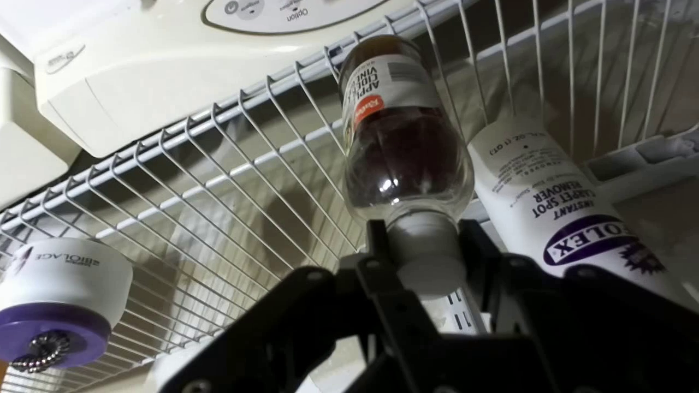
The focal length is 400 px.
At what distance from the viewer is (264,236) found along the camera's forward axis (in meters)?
0.43

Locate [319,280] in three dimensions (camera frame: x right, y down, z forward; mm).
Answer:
(-10, 23, 116)

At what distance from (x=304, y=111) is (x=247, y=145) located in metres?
0.06

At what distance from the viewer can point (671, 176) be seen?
436 mm

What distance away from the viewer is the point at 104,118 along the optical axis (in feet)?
1.77

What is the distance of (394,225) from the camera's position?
0.518ft

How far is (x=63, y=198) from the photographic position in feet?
1.10

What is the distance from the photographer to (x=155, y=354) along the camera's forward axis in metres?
0.58

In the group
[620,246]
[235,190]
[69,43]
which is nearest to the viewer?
[620,246]

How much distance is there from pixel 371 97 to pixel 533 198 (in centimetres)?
16.2

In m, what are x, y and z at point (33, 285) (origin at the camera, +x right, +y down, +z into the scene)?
(-0.261, 0.070, 0.327)

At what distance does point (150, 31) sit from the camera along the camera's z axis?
49.1 cm

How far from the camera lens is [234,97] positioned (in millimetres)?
316

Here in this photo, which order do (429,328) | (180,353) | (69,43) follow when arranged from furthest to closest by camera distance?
(180,353), (69,43), (429,328)

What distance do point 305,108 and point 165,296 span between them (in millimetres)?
302

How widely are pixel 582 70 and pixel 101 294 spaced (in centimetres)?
45.7

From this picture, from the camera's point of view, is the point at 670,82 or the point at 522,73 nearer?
the point at 522,73

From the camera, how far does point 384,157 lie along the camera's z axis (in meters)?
0.18

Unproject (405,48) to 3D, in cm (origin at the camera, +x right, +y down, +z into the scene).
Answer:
(3.1, -8.9, 23.8)

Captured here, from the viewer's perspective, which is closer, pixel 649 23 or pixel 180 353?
pixel 649 23

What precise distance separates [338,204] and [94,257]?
0.746 ft

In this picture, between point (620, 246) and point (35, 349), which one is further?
point (35, 349)

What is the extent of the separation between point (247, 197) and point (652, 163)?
0.41 metres
